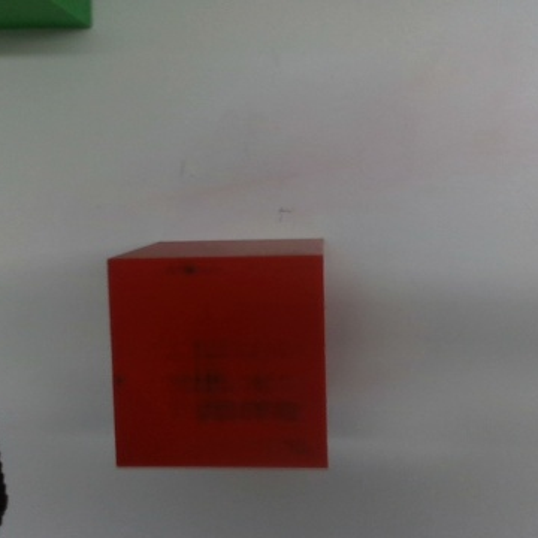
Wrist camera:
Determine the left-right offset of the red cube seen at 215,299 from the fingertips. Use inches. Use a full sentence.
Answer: The TCP must translate sideways to align with the red cube seen at 215,299, by 0.6 inches left.
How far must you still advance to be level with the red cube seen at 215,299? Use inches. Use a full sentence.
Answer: In the pointing direction, the distance still to close between the jaws and the red cube seen at 215,299 is 1.2 inches.
